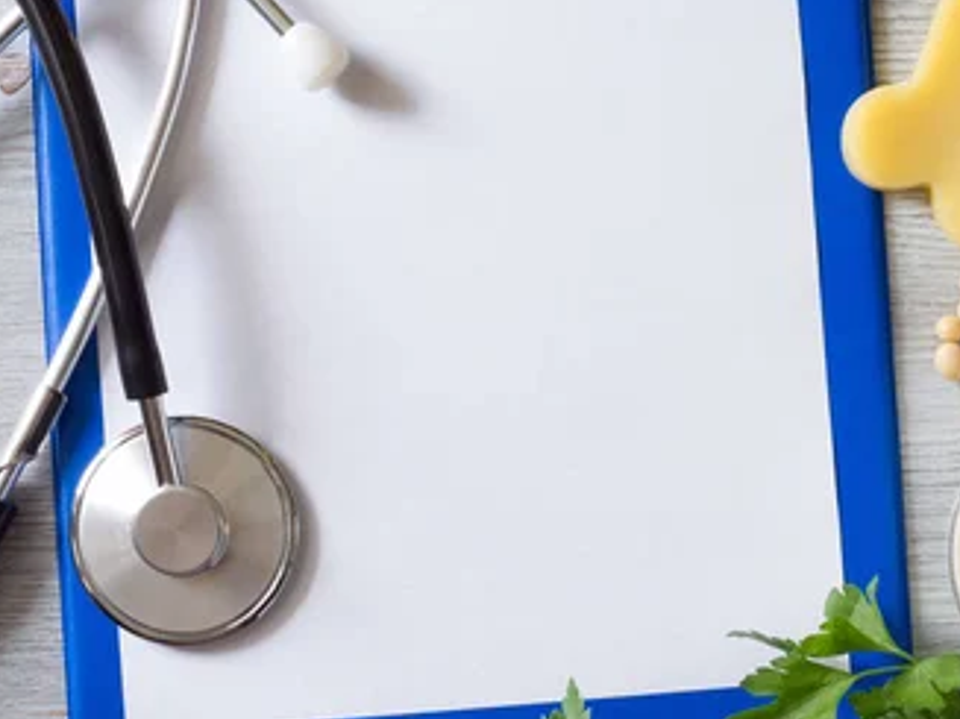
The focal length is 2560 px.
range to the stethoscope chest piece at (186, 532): 0.520 m
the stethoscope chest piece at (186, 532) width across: 0.046 m
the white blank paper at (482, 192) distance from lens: 0.533 m
